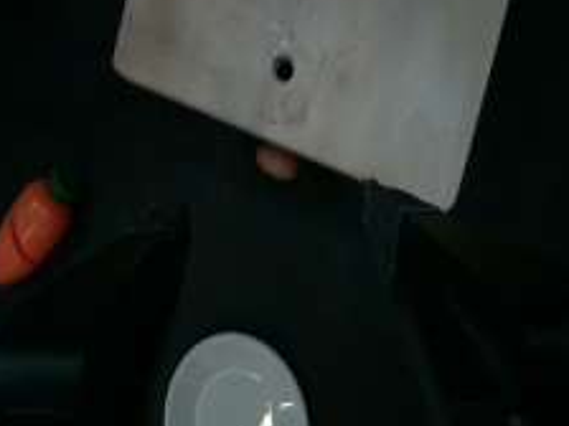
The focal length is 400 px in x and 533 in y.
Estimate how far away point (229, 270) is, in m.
0.26
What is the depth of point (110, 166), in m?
0.28
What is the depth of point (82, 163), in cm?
28.4
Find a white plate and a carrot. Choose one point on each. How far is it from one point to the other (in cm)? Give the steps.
White plate: at (234, 409), depth ≈ 26.3 cm
Carrot: at (29, 226), depth ≈ 25.8 cm
Difference across the image ≈ 16.2 cm
Depth difference = 26.3 - 25.8 = 0.5 cm
Total distance = √(difference across the image² + depth difference²) = √(16.2² + 0.5²) = 16.2 cm
